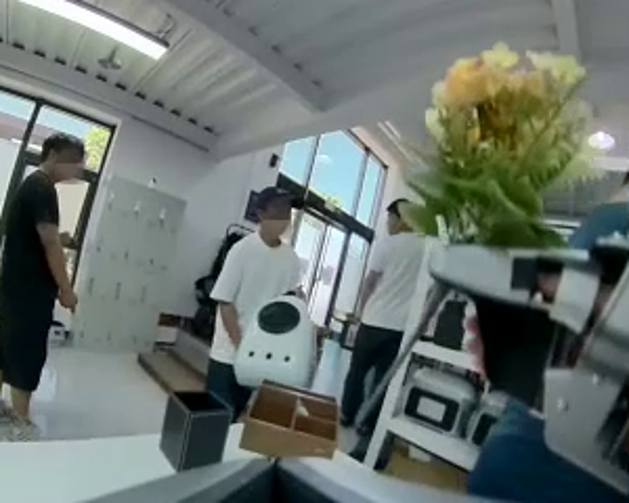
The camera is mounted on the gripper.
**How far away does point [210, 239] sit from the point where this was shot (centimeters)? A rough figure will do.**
I'd estimate 388 centimeters.

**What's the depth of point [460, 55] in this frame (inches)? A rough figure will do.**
That's 76 inches.

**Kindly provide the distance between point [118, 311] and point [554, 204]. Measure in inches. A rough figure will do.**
Best guess: 137 inches.

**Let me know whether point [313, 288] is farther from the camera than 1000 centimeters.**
Nope.

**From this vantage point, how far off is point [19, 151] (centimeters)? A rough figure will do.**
The depth is 244 centimeters.

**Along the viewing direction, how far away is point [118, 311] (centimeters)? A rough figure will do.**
Looks like 270 centimeters.

